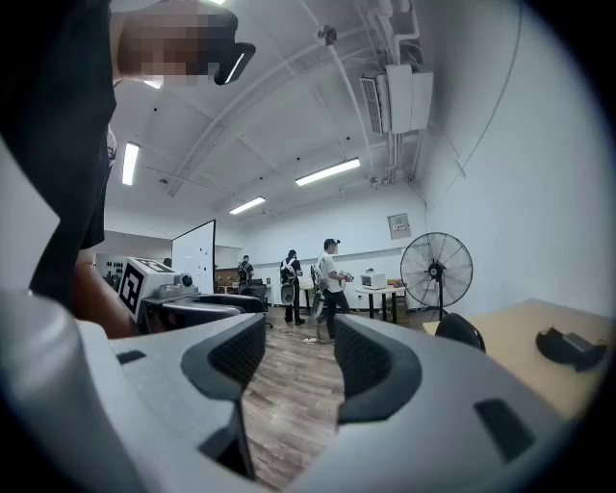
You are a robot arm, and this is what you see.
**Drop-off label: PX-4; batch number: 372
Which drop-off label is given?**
The drop-off label given is PX-4.

**Tell me whether the wall sign at pixel x=398, y=227 is closer to the camera than the point at x=332, y=352.**
nope

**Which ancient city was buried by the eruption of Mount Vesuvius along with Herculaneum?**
Pompeii

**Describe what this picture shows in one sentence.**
A wide-angle view from between two gripper jaws shows a white-walled room with several people, tables, a large standing fan and a person wearing a dark headset close by on the left.

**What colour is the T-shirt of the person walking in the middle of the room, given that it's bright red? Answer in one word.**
White

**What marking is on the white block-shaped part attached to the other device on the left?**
It has a black and white square pattern, like a printed visual marker.

